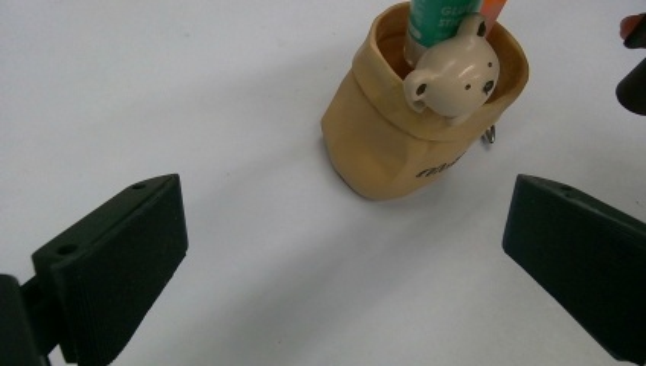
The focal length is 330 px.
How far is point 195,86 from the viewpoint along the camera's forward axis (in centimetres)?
20.5

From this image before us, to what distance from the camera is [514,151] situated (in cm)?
23.2

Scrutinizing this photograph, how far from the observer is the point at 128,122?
18.5 cm

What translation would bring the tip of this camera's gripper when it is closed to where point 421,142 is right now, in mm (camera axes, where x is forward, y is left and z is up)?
(31, -32, 19)

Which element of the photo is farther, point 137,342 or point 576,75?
point 576,75

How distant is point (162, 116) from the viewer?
19.1 cm

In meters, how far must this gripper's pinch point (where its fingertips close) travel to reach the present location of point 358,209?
0.078

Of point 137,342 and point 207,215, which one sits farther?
point 207,215

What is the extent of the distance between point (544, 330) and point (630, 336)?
0.137m

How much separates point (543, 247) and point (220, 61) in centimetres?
20.7

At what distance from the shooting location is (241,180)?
183 mm

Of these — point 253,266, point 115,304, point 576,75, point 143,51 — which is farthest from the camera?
point 576,75

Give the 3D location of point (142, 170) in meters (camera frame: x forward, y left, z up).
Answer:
(0.175, 0.096, 0.007)

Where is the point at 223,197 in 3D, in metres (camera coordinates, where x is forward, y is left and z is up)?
(0.176, 0.053, -0.008)

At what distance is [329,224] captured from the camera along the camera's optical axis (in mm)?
181

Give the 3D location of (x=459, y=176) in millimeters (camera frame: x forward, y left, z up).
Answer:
(212, -88, 5)

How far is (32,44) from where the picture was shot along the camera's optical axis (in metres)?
0.196

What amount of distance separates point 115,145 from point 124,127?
0.012 meters

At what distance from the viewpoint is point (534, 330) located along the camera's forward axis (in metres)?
0.175

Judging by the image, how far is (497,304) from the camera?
0.585 feet

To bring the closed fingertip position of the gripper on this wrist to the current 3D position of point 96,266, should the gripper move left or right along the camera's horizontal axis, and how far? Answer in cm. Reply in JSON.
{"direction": "left", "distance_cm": 5.0}

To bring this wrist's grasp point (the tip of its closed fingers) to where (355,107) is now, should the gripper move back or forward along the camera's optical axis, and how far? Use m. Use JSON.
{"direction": "forward", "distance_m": 0.044}

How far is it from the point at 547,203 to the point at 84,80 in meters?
0.233

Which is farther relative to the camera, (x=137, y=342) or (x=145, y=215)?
(x=137, y=342)

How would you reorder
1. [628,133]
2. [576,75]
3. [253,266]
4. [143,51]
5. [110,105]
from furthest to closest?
[576,75] > [628,133] > [143,51] > [110,105] > [253,266]

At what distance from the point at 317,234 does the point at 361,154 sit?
0.048 meters

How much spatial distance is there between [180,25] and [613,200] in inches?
12.76
